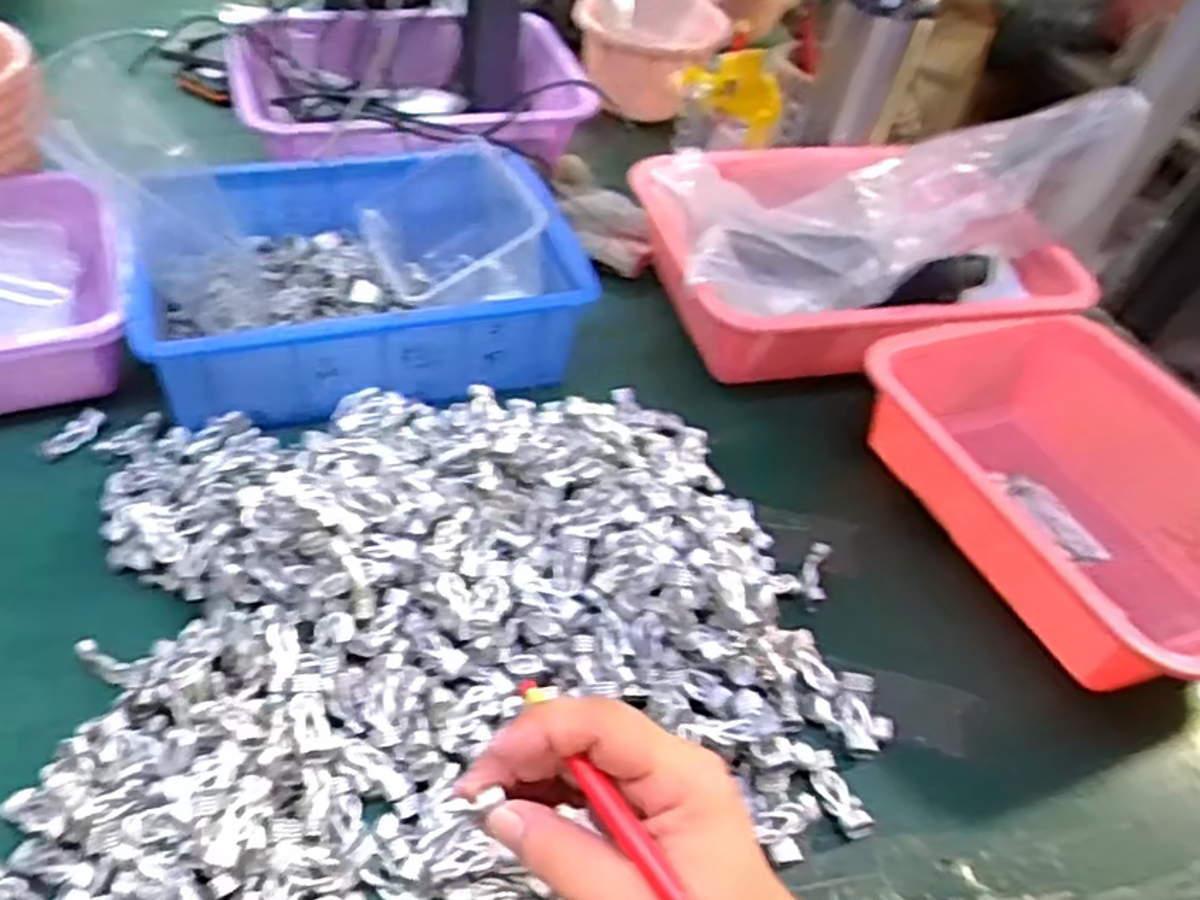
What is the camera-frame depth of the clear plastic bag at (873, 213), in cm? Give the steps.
Opposite edges: (664, 188), (1148, 115)
Real size across the line of sight ≈ 36.0 cm
Size in the image = √((1148 − 664)² + (188 − 115)²) = 489 px
Focal length ≈ 860 px
Depth = focal length × real size ÷ size in the image = 860 × 36.0 ÷ 489 = 63.3 cm
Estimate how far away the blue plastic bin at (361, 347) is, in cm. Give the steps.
Opposite edges: (126, 322), (600, 278)
Real size across the line of sight ≈ 33.8 cm
Size in the image = √((600 − 126)² + (322 − 278)²) = 476 px
Depth = focal length × real size ÷ size in the image = 860 × 33.8 ÷ 476 = 61.1 cm
